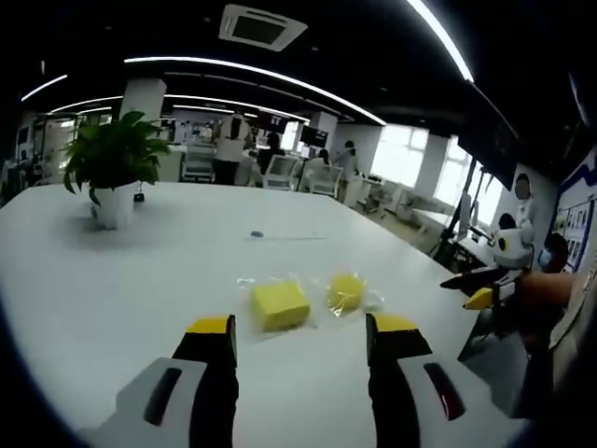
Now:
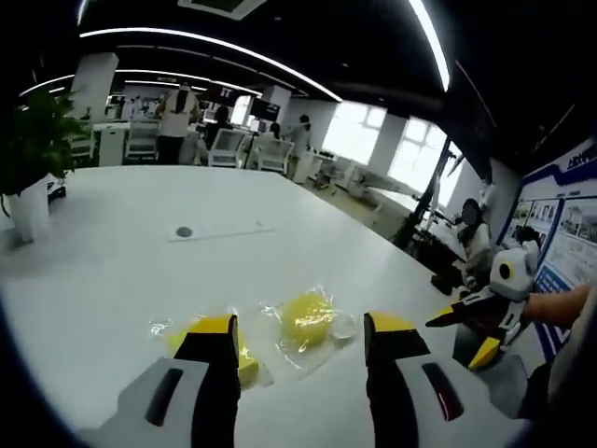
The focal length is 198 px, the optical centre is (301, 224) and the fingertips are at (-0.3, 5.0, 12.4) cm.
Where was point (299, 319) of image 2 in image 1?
[341, 292]
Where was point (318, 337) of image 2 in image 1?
[354, 304]
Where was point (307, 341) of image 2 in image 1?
[345, 305]
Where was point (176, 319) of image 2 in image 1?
[256, 281]
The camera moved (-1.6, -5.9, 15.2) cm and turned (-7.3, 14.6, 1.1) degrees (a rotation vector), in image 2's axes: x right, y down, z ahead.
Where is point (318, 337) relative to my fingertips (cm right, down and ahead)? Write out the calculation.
Match in image 1: (354, 304)
Lens distortion: too large to triangulate
Depth by eye ≈ 26.1 cm
Right of the camera ≈ 2.5 cm
Down from the camera ≈ 16.9 cm
Offset = (right, down, depth) − fingertips = (2.5, 16.9, 26.1) − (-0.3, 5.0, 12.4) = (2.8, 11.9, 13.7) cm
Is that point where the fingertips would close? no
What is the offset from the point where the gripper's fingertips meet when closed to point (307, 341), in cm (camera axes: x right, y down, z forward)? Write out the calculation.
Match in image 1: (345, 305)
Lens distortion: too large to triangulate
Depth by eye ≈ 25.2 cm
Right of the camera ≈ 0.8 cm
Down from the camera ≈ 17.0 cm
Offset = (right, down, depth) − fingertips = (0.8, 17.0, 25.2) − (-0.3, 5.0, 12.4) = (1.1, 12.0, 12.8) cm
Is that point where the fingertips would close? no
